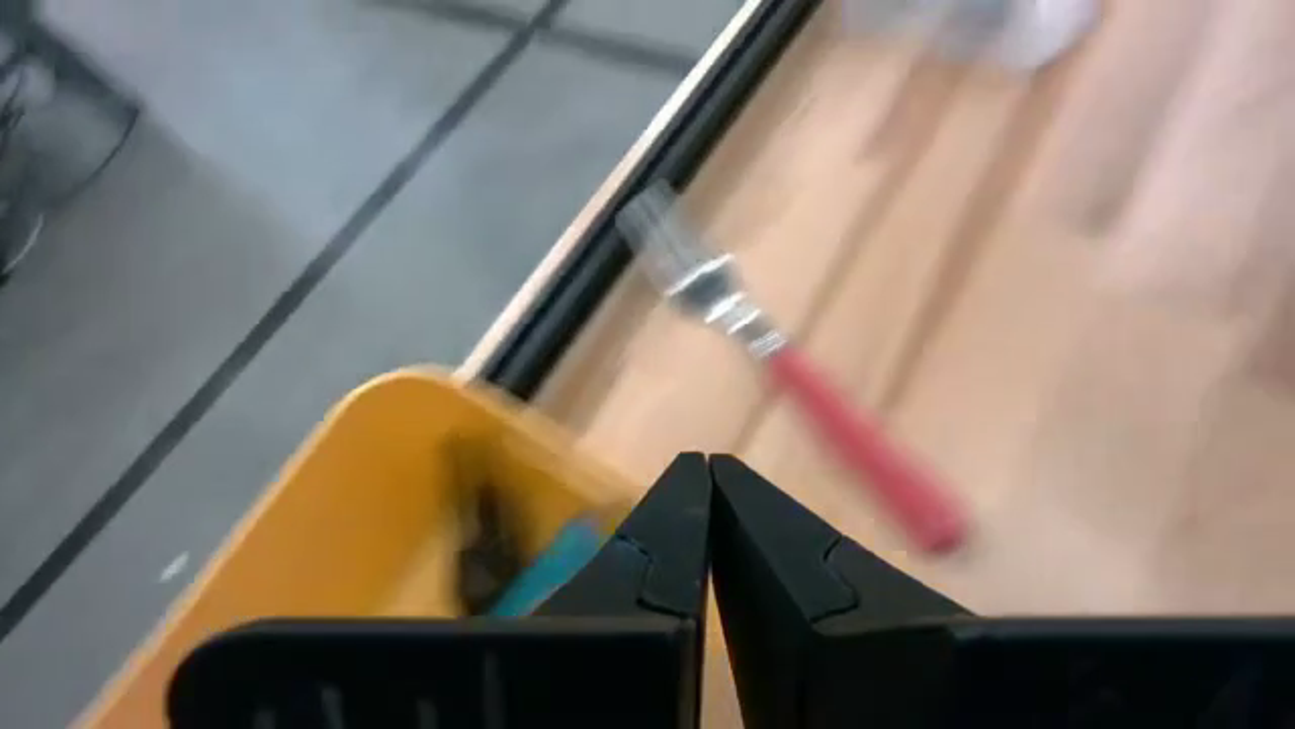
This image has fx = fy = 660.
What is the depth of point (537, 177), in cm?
162.7
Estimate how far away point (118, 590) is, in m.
1.387
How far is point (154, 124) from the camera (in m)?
2.219
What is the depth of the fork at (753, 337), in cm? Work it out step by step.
Physical size ≈ 19.9 cm
Opposite edges: (629, 201), (948, 550)
Size in pixels = √((948 − 629)² + (550 − 201)²) = 473 px
Distance = focal length × physical size ÷ size in pixels = 660 × 19.9 ÷ 473 = 27.8 cm
